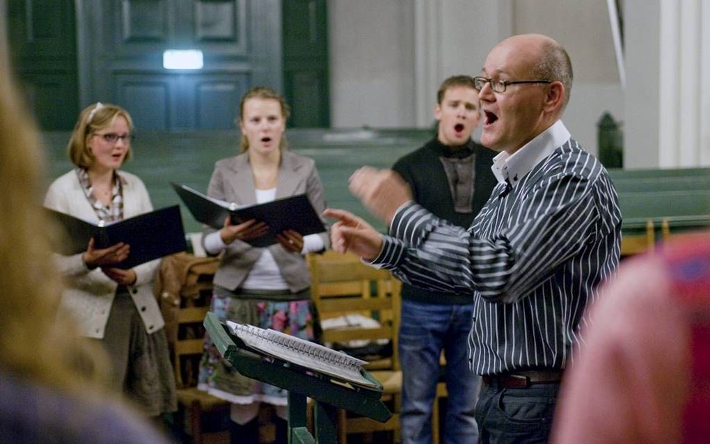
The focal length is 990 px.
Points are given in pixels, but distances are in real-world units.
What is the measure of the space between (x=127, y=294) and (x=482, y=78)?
195 centimetres

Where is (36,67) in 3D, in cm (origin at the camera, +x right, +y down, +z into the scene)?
(-306, -148, 955)

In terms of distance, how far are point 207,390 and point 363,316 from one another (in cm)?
111

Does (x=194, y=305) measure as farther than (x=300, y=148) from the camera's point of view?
No

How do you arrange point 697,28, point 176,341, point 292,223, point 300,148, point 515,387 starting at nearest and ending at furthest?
point 515,387, point 292,223, point 176,341, point 697,28, point 300,148

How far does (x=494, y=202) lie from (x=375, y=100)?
803 centimetres

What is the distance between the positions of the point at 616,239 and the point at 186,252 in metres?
3.00

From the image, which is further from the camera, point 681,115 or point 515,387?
point 681,115

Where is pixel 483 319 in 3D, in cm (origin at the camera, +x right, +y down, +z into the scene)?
(29, 22, 227)

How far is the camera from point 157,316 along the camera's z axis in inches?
153

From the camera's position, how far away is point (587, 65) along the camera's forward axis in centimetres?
941

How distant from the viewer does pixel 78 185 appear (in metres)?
3.78

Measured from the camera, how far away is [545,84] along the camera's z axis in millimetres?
2328

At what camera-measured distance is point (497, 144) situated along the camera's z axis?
236cm

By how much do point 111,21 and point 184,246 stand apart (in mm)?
6477

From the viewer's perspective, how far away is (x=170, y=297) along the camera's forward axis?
4.45m

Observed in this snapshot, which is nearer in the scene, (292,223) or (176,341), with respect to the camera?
(292,223)

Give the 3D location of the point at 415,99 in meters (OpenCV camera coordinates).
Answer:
(0.62, -1.26, 10.23)

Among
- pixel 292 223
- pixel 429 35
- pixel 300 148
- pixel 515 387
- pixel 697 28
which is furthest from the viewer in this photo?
pixel 429 35

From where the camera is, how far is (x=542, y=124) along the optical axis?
2.34 m

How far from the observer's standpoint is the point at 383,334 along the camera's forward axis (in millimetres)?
4512

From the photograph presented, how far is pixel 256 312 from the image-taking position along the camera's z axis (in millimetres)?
3824

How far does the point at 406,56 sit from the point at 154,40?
2572 mm
